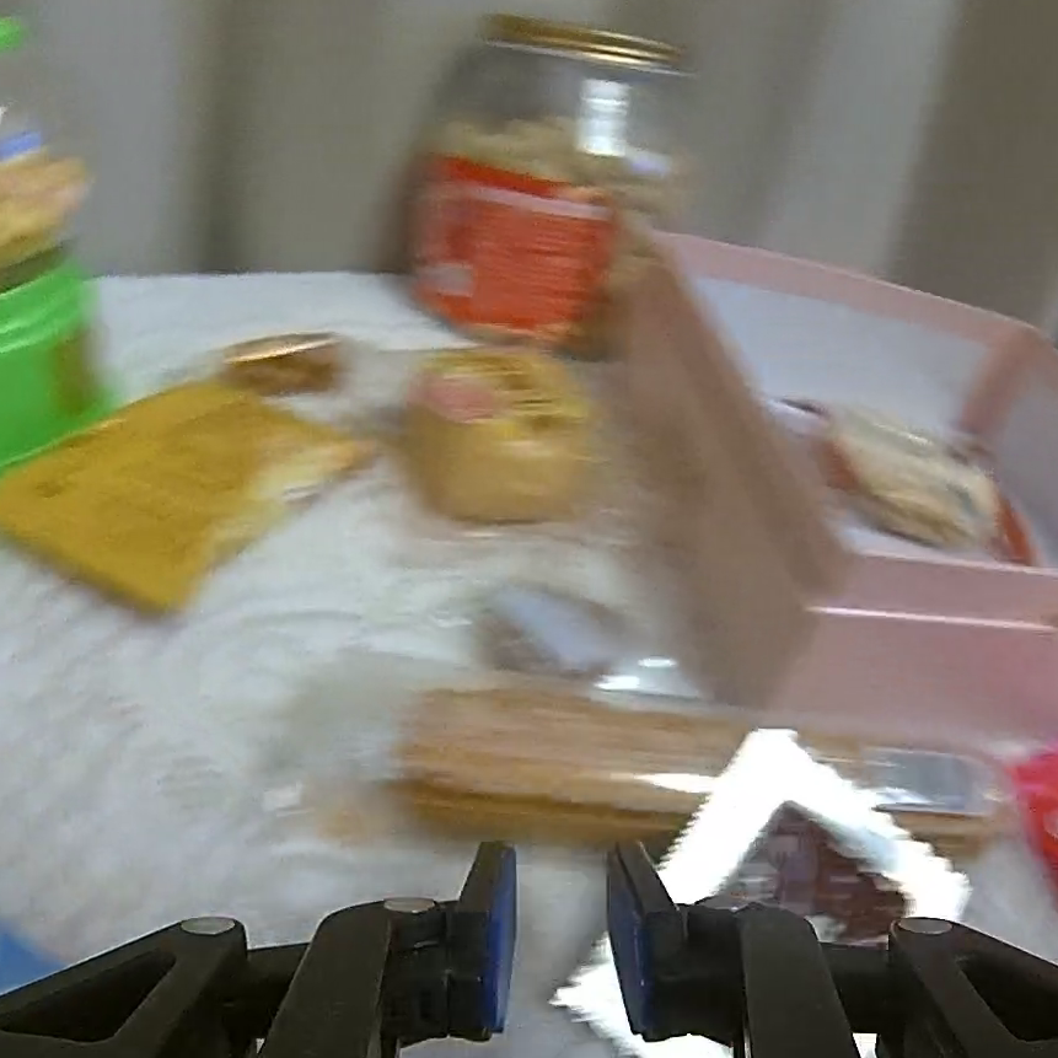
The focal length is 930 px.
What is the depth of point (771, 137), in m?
0.417
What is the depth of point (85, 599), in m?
0.233
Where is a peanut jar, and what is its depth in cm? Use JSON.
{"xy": [538, 187], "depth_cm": 33.6}
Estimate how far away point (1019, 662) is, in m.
0.234
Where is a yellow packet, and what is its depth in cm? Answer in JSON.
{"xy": [159, 493], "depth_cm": 23.4}
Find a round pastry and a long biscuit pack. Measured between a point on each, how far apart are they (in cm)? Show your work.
Round pastry: pixel (501, 433), depth ~ 27.1 cm
Long biscuit pack: pixel (615, 762), depth ~ 19.3 cm
Offset in the image plane ~ 9.2 cm
Depth offset = 27.1 - 19.3 = 7.8 cm
Total distance = sqrt(offset in the image plane**2 + depth offset**2) = sqrt(9.2**2 + 7.8**2) = 12.1 cm
